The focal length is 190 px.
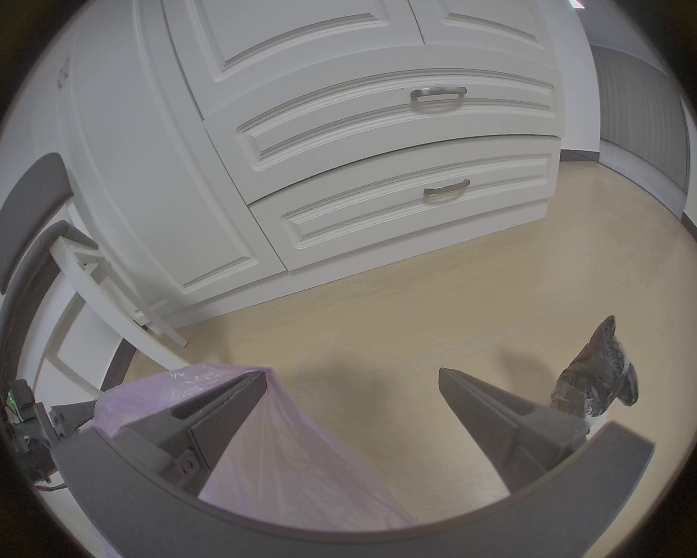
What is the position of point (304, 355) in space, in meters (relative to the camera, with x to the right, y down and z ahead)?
(-0.090, 0.154, 0.363)

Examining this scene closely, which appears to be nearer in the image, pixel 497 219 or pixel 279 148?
pixel 279 148

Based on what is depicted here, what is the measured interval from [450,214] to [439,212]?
0.103ft

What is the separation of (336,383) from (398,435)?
13.4 cm

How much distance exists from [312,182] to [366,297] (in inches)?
10.50

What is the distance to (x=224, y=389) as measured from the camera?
0.204 feet

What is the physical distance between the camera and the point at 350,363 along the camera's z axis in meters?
0.33

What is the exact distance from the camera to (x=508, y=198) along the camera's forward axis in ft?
1.19

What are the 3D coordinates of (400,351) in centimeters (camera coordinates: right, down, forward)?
(9.3, 12.6, 31.1)

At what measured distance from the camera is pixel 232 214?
339mm

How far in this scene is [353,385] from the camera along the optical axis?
29.3cm

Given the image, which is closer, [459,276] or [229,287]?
[459,276]

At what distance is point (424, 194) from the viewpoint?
355 mm

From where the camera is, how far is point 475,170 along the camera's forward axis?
1.051 feet

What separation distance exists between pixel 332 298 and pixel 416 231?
25.6cm

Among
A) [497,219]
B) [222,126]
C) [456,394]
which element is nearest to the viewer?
[456,394]

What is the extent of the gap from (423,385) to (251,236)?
0.43m

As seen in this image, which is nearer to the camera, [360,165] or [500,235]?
[360,165]

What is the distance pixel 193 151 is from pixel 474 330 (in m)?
0.61

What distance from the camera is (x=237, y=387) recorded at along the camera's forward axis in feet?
0.22

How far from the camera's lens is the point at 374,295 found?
425 millimetres

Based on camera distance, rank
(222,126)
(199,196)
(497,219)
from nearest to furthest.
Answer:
(222,126) < (199,196) < (497,219)

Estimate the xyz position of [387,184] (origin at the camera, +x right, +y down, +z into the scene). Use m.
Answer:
(0.077, -0.184, 0.338)
